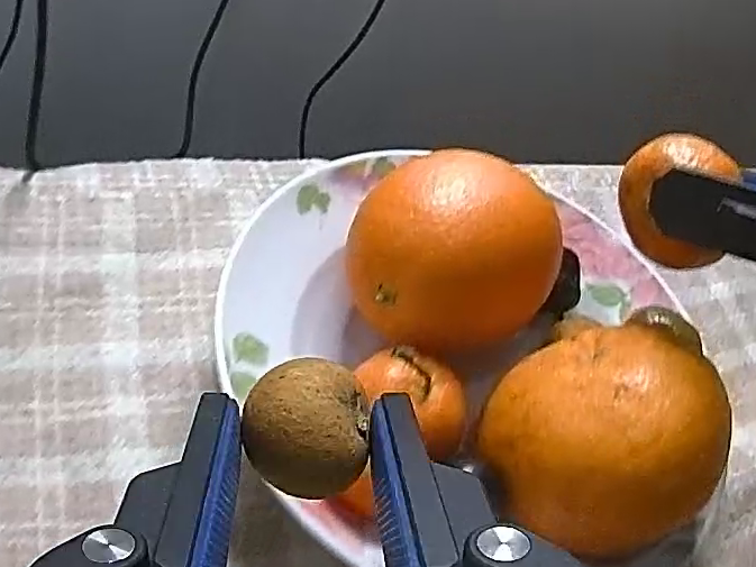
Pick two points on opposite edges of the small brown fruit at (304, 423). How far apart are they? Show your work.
Actual span ≈ 2.5 cm
Endpoints: (304, 358), (304, 497)
Span in the image = 497 - 358 = 139 px
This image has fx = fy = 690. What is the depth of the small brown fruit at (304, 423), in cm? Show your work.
Distance from the camera = focal length · actual span / span in the image = 690 · 2.5 / 139 = 12.4 cm
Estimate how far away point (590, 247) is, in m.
0.26
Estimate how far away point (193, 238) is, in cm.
25.3
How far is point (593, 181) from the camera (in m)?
0.35
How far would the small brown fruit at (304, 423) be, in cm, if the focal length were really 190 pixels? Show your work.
Distance from the camera = focal length · actual span / span in the image = 190 · 2.5 / 139 = 3.4 cm
